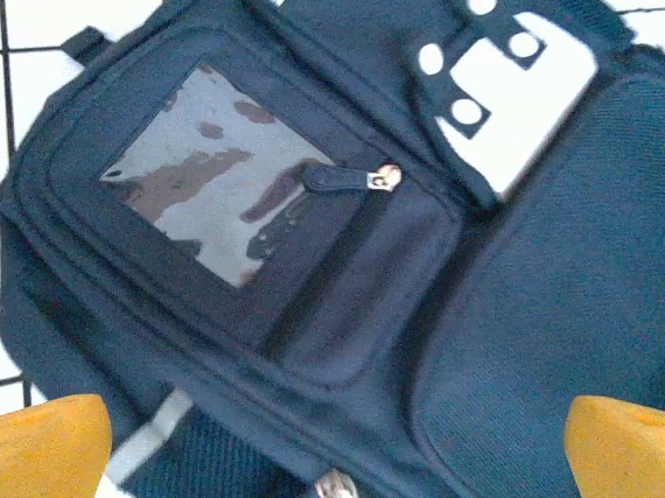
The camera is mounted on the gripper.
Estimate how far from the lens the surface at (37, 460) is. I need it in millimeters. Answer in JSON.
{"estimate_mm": 72}

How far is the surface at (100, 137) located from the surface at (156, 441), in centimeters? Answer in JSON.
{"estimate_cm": 13.8}

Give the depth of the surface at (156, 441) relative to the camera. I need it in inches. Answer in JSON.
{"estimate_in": 7.5}

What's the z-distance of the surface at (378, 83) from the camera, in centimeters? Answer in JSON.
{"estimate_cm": 23.6}

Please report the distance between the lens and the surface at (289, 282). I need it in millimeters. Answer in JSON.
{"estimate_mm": 207}

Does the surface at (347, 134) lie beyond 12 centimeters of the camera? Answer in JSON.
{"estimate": true}

